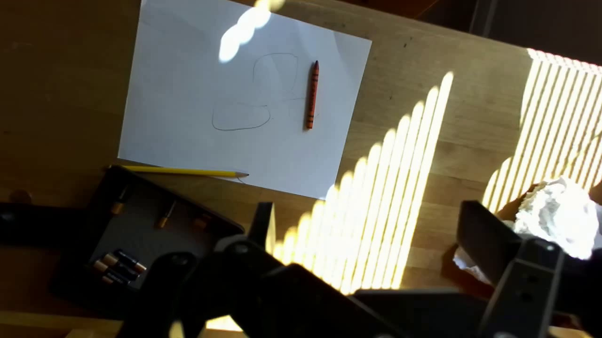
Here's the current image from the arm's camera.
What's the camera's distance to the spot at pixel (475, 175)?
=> I'd estimate 509 millimetres.
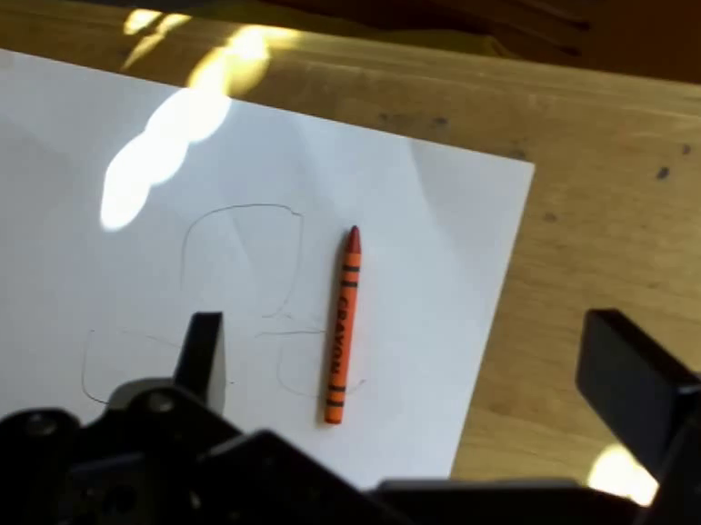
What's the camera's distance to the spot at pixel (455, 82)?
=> I'd estimate 283 millimetres.
